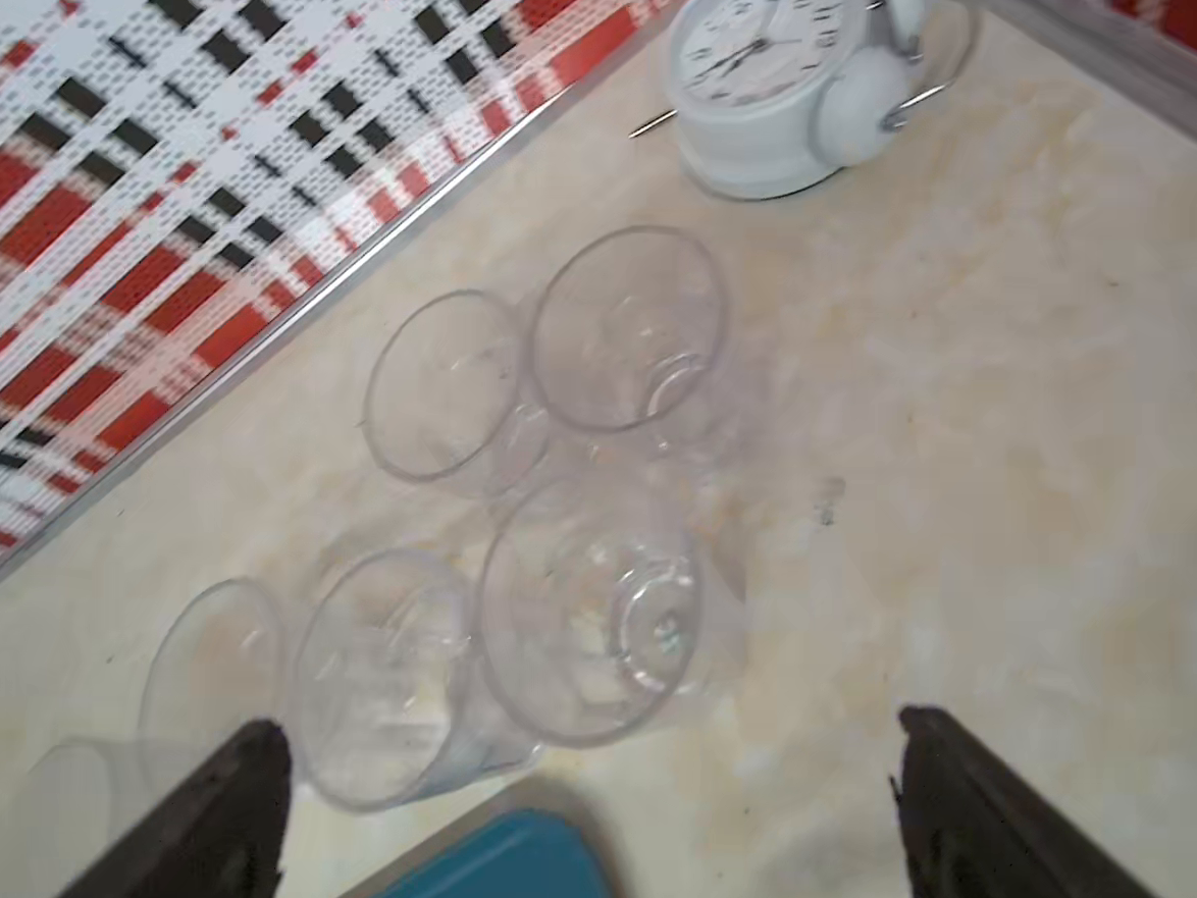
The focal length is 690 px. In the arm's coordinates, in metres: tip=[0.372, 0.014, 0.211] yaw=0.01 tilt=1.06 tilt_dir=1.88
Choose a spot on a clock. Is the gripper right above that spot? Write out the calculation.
Clock: at (788, 73)
Going straight down, the gripper lands at: (845, 800)
Error right in the image ≈ 0.033 m (measured in the arm's xy plane; from this camera angle, the point appears left of the landing spot)
Error up in the image ≈ 0.281 m
Image right, in the arm's axes = (cos(yaw), sin(yaw)) = (cos(0.01), sin(0.01)) = (1.000, 0.010)
Image up, in the arm's axes = (-sin(yaw), cos(yaw)) = (-0.010, 1.000)
Move = error right × image right + error up × image up = 0.033 × (1.000, 0.010) + 0.281 × (-0.010, 1.000) = (0.030, 0.281) m
Goal = tip + move = (0.372, 0.014) + (0.030, 0.281) = (0.402, 0.295) m
Distance to move = √(0.030² + 0.281²) = 0.283 m
Lined up (within 0.02 m)? 0.283 ≥ 0.02, so no
